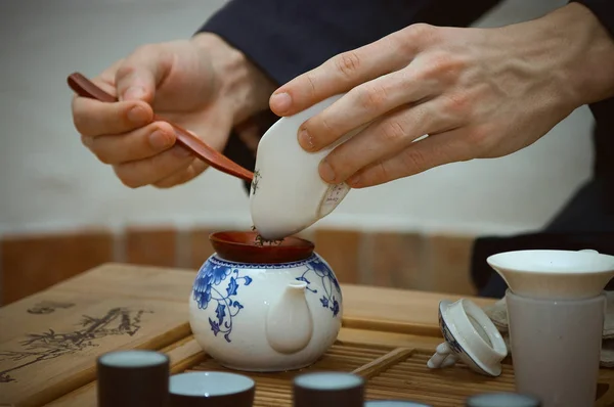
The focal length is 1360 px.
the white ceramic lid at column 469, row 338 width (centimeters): 5.7
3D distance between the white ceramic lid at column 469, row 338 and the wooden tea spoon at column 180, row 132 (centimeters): 26.4
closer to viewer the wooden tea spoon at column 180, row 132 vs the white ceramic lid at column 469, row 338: white ceramic lid
